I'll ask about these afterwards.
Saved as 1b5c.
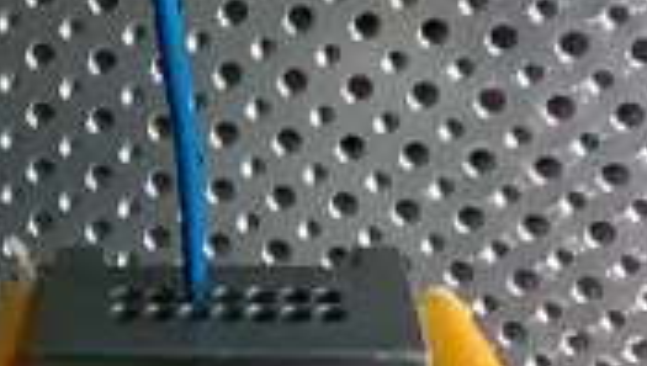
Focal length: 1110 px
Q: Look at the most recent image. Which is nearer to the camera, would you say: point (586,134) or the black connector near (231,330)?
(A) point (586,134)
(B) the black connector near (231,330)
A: (B)
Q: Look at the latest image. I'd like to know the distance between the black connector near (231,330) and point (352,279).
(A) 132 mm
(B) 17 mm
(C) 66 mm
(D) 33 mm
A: (B)
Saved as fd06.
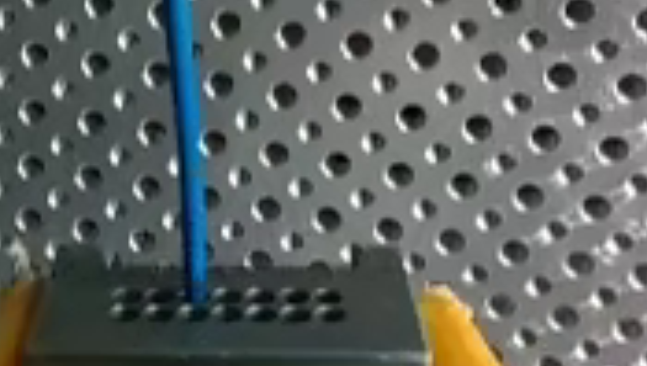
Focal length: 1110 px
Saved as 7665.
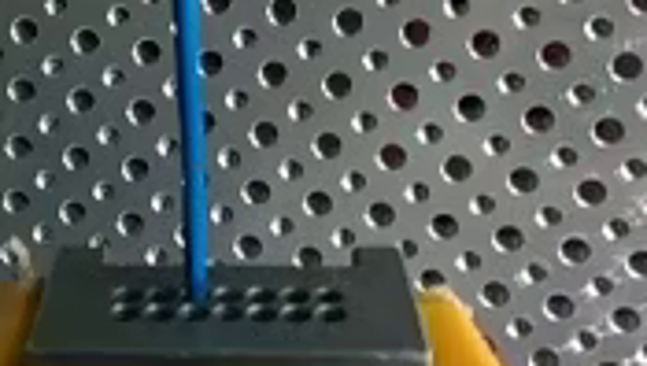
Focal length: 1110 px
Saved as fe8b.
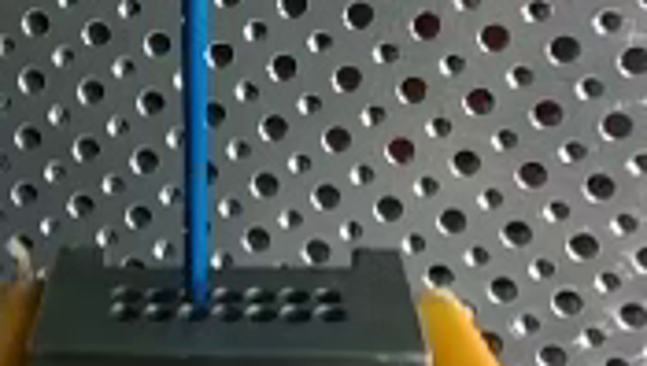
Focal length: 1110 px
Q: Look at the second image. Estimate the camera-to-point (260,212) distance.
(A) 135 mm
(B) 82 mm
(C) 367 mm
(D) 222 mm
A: (C)
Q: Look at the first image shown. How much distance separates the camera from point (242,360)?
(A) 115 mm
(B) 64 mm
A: (A)
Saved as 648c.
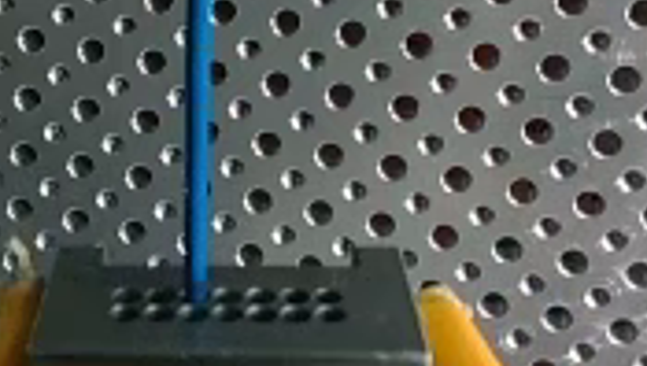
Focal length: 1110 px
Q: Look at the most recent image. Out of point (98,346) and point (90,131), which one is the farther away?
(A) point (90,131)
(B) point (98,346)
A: (A)
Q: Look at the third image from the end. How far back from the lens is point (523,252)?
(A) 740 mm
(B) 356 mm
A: (B)
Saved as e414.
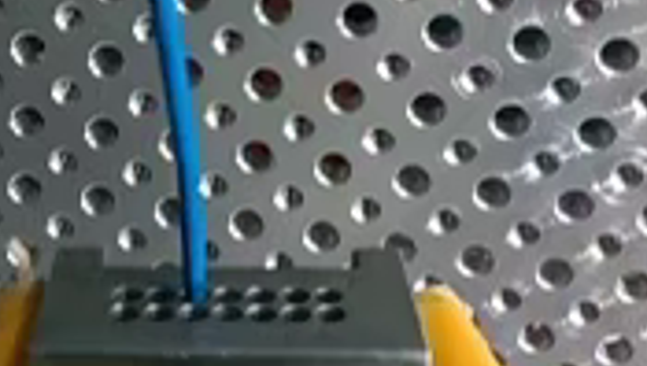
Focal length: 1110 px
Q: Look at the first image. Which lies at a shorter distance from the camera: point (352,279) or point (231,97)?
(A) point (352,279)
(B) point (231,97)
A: (A)
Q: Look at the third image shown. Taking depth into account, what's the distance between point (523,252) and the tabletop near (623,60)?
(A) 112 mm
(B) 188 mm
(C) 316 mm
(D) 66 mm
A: (D)
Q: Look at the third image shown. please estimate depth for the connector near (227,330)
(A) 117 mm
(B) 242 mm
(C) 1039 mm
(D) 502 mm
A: (A)
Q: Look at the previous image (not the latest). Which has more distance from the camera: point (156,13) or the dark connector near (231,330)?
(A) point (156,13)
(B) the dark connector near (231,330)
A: (A)
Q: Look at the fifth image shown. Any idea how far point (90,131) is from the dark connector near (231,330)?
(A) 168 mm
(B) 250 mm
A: (B)
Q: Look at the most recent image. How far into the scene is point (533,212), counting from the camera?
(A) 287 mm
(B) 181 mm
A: (A)
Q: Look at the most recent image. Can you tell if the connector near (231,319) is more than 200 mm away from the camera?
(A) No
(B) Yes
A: (A)
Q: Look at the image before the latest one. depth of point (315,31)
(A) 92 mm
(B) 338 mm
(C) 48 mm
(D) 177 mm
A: (B)
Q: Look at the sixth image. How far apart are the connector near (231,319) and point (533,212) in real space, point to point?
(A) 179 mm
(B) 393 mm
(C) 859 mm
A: (A)
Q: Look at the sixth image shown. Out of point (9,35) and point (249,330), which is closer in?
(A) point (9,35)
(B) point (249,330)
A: (B)
